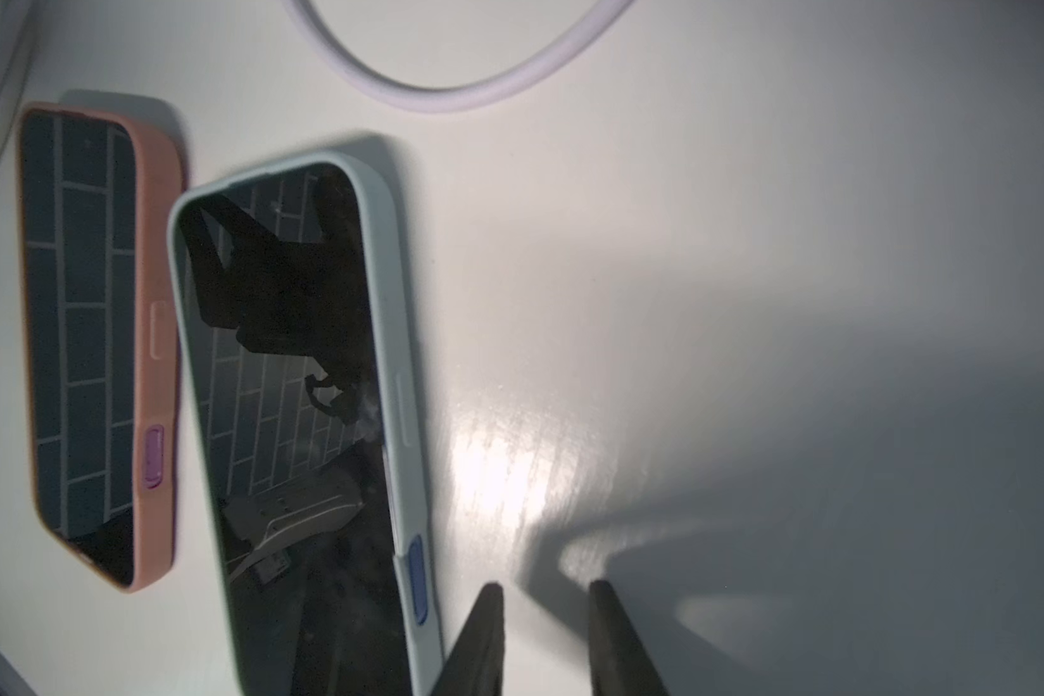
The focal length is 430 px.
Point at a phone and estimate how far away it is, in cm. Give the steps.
Position in the image: (100, 171)
Opposite edges: (100, 111), (100, 574)
Apparent size = 574 - 111 = 463 px
Actual size ≈ 14.6 cm
Distance from the camera = focal length · actual size / apparent size = 430 · 14.6 / 463 = 13.6 cm
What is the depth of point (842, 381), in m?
0.074
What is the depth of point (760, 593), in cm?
8.3
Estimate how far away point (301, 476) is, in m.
0.113
